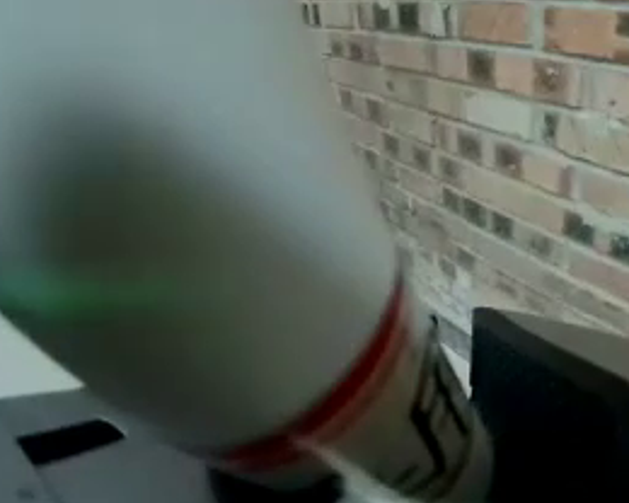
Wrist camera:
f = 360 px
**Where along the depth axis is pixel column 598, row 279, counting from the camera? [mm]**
376

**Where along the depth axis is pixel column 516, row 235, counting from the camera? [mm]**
469

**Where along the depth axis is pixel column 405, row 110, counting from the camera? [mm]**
542

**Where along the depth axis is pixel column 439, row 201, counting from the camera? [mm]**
595

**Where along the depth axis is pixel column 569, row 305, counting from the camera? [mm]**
450

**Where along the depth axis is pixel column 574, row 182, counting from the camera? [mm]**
332

